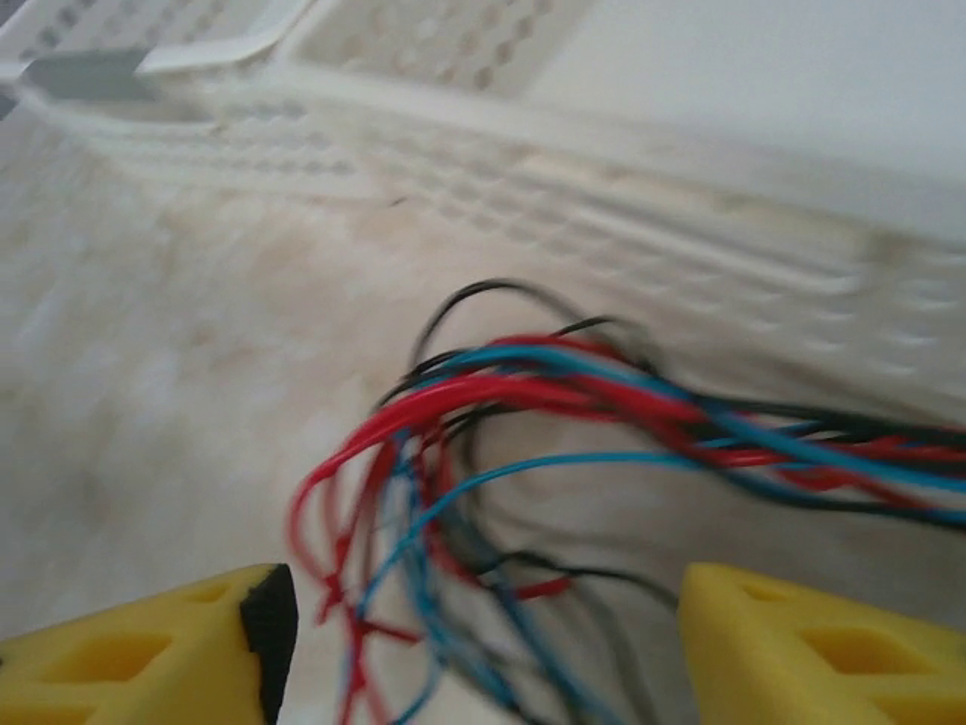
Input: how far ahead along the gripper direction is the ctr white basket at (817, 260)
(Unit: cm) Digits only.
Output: 3.8
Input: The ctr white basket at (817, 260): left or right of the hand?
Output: right
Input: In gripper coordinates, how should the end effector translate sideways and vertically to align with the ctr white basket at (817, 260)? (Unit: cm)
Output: right 6.1 / up 4.3
